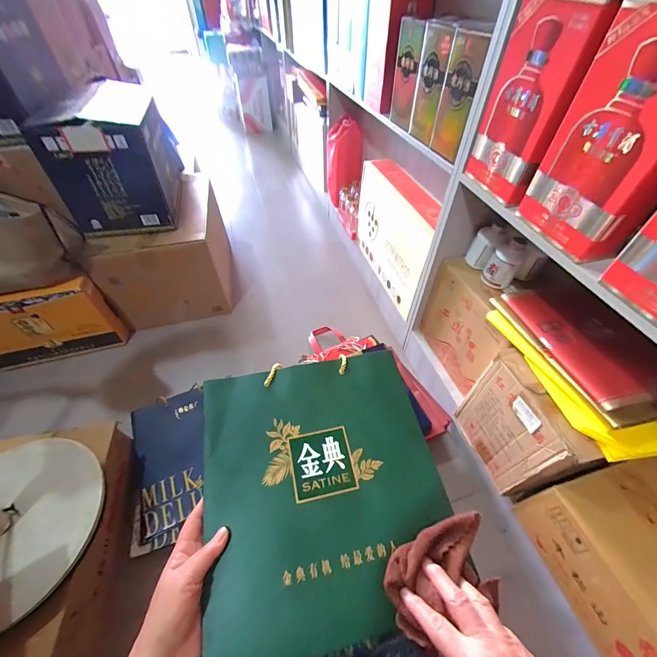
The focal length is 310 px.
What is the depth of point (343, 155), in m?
1.330
